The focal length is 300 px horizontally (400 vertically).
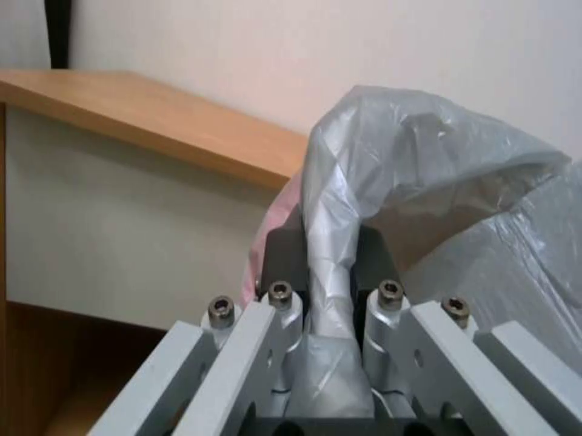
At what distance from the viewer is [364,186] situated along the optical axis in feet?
0.40

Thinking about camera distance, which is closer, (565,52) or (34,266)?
(34,266)

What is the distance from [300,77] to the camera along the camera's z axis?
0.59 meters

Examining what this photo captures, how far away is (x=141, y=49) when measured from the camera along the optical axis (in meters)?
0.53

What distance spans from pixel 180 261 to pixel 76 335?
0.29 meters

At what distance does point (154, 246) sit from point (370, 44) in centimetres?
50.7

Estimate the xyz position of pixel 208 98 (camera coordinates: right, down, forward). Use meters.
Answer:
(-0.158, -0.172, 0.567)

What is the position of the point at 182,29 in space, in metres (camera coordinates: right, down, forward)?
(-0.195, -0.255, 0.531)

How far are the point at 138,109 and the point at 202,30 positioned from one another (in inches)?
11.45

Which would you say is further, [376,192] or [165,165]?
[165,165]

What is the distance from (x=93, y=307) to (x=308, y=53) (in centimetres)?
47.9

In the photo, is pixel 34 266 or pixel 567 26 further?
pixel 567 26

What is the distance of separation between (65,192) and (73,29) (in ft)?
1.22

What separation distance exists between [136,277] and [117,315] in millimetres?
39

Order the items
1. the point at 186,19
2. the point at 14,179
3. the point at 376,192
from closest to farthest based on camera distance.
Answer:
the point at 376,192, the point at 14,179, the point at 186,19

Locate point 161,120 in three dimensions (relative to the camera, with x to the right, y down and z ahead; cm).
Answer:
(-12.9, -7.3, 29.4)

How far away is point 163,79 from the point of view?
21.53 inches

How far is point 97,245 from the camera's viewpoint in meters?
0.28

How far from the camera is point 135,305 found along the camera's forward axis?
0.989ft

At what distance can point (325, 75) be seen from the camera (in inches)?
23.35

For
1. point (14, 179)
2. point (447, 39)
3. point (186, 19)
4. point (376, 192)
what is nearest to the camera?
point (376, 192)

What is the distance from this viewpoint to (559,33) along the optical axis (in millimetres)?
648

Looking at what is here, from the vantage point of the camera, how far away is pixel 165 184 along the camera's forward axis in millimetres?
275
